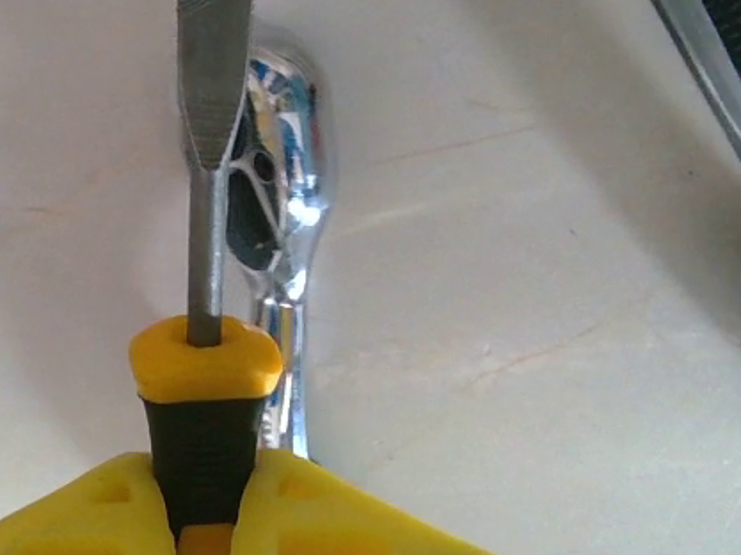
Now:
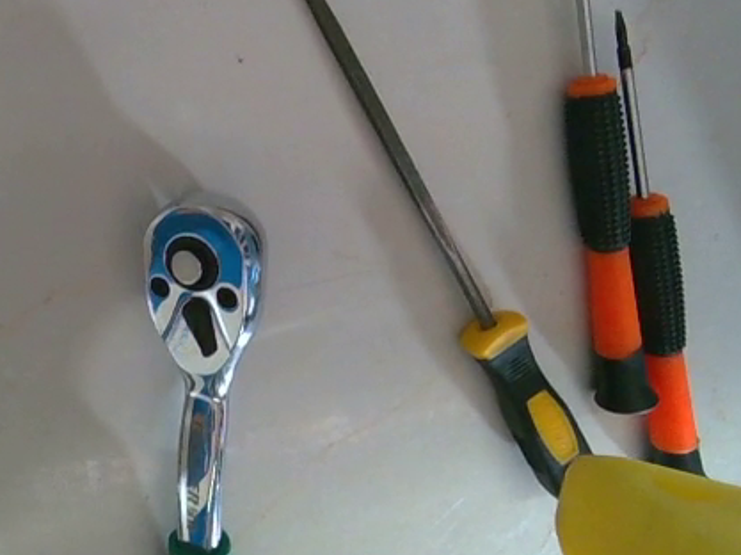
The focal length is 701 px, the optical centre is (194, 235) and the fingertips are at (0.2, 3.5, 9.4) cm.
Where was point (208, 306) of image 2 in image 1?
[248, 179]
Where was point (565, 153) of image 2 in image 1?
out of view
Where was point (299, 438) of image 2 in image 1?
[433, 363]
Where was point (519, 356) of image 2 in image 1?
out of view
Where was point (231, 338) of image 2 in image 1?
[278, 220]
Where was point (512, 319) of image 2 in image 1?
out of view
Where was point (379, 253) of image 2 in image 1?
[541, 98]
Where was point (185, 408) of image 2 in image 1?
[256, 313]
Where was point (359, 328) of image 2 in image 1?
[519, 214]
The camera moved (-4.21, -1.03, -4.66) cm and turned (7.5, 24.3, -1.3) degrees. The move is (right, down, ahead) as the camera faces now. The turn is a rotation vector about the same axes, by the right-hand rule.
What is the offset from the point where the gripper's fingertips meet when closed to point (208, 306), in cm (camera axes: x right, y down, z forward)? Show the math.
In image 1: (248, 179)
Lens distortion: small
With the camera's turn undone = (248, 179) rotated by (-7.5, -24.3, 1.3) degrees = (-60, 269)
Disparity in x = -60 - 208 = -268 px
Pixels from centre = -60 - 194 = -254 px
Depth = (focal length × move right - pixels from centre × move ahead) / disparity = (701 × (-4.21) - (-254) × (-4.66)) / (-268) = (-2951.21 - 1183.64) / (-268) = -4134.85 / (-268) = 15.4 cm
Right of the camera = (x - centre x) × depth / focal length = (208 - 194) × 15.4 / 701 = 0.3 cm
Down from the camera = (y - centre y) × depth / focal length = (306 - 235) × 15.4 / 701 = 1.6 cm
Offset = (right, down, depth) - fingertips = (0.3, 1.6, 15.4) - (0.2, 3.5, 9.4) = (0.1, -1.9, 6.0) cm
Would closing now pinch that exact spot? no
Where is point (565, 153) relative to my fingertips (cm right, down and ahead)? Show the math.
In image 1: out of view, so can't triangulate
Depth by eye ≈ 18.4 cm
Right of the camera = (x - centre x) × depth / focal length = (565 - 194) × 18.4 / 701 = 9.7 cm
Down from the camera = (y - centre y) × depth / focal length = (153 - 235) × 18.4 / 701 = -2.2 cm
Offset = (right, down, depth) - fingertips = (9.7, -2.2, 18.4) - (0.2, 3.5, 9.4) = (9.5, -5.7, 9.0) cm
Would closing now pinch that exact spot? no
